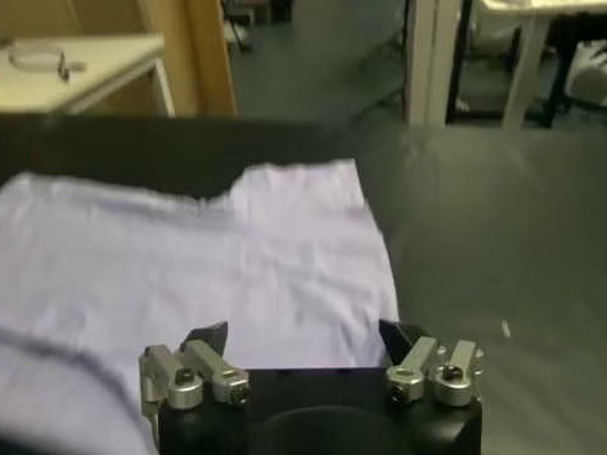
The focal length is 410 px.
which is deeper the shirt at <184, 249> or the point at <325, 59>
the point at <325, 59>
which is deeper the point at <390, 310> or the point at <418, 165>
the point at <418, 165>
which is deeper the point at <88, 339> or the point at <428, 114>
the point at <428, 114>
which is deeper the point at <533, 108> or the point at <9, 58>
the point at <533, 108>
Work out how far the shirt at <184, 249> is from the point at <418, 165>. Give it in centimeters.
32.0 cm
